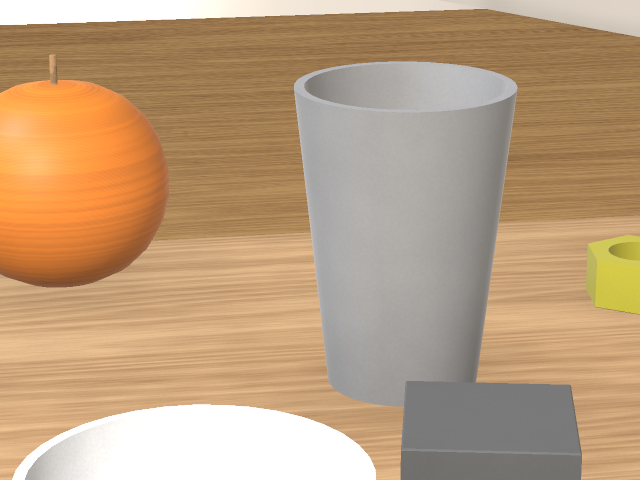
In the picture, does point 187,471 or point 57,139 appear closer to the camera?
point 187,471

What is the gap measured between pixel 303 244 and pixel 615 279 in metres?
0.130

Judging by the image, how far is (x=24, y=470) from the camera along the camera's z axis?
43.7cm

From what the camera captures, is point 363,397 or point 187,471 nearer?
point 187,471

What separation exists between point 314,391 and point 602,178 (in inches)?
109.19

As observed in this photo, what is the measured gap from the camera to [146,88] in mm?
3962

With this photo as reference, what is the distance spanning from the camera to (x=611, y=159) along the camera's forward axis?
11.116 feet

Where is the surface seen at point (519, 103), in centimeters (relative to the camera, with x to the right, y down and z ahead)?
(42.5, -29.1, 381.5)

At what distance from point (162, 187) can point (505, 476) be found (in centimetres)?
24.8

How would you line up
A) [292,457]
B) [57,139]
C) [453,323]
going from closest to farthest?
[292,457] < [453,323] < [57,139]

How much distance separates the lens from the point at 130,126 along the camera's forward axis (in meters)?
0.615

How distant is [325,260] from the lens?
529 millimetres

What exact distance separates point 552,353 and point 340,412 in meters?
0.083

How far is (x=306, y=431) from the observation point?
46.3cm

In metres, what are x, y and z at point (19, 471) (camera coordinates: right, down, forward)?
(-0.073, 0.056, 0.437)

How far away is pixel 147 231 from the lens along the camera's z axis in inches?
24.47

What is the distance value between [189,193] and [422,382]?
2754 mm

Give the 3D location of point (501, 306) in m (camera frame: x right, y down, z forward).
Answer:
(0.062, 0.023, 0.615)

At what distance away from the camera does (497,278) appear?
0.643 meters

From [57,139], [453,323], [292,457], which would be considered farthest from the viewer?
[57,139]

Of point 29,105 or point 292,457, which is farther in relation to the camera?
point 29,105

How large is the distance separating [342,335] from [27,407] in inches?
3.79

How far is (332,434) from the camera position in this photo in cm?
45.7
